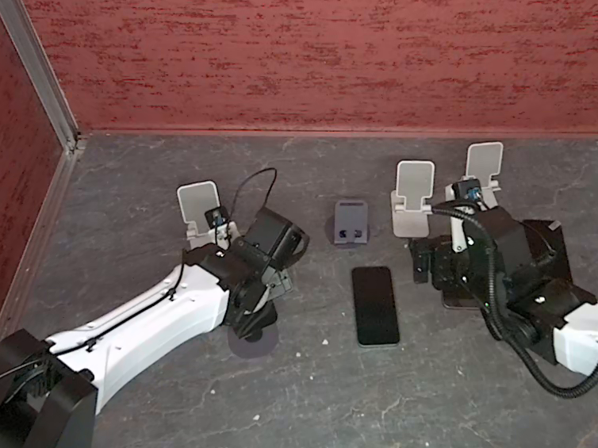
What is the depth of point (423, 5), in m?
1.01
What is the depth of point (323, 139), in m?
1.24
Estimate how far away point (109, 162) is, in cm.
118.5
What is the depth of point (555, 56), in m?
1.11
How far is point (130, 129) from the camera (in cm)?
125.8
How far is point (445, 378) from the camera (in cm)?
90.7
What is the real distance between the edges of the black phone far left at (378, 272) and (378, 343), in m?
0.13
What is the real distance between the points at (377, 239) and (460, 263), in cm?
32.9
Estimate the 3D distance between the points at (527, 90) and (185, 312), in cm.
89.1
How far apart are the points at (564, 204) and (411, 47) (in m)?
0.43
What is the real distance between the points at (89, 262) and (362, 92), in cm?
62.0
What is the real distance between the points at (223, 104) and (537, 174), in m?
0.67
